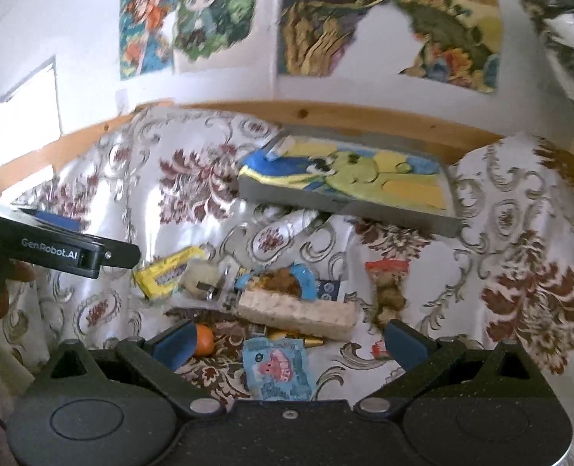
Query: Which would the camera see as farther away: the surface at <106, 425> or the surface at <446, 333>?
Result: Seen from the camera, of the surface at <106, 425> and the surface at <446, 333> the further one is the surface at <446, 333>.
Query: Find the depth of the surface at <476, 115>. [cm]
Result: Judging by eye, the surface at <476, 115> is 53.8cm from the camera.
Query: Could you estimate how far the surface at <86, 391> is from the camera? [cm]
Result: In this image, the depth of the surface at <86, 391> is roughly 4.9cm.
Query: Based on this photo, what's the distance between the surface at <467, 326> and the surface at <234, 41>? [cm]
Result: Between the surface at <467, 326> and the surface at <234, 41>, the distance is 78.4cm.
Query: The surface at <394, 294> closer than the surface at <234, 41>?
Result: Yep.
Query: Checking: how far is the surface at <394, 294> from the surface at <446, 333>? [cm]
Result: The actual distance between the surface at <394, 294> and the surface at <446, 333> is close to 8.3cm.
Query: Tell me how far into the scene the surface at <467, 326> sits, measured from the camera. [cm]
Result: Judging by eye, the surface at <467, 326> is 27.6cm from the camera.
